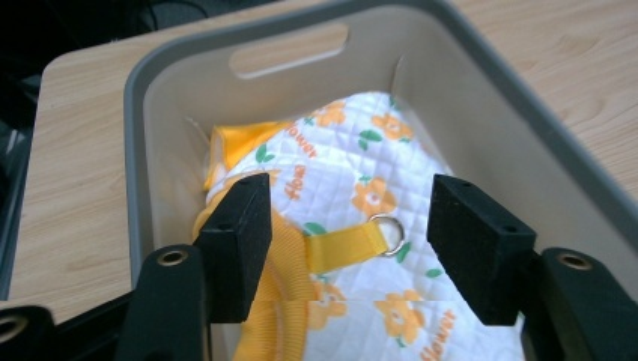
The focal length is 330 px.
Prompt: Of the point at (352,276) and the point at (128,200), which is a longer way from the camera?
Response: point at (352,276)

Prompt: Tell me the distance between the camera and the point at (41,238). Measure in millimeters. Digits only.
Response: 228

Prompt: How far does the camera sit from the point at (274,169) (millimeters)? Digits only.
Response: 193

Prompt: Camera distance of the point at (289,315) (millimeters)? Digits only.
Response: 151

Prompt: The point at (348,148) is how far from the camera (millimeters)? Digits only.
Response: 209

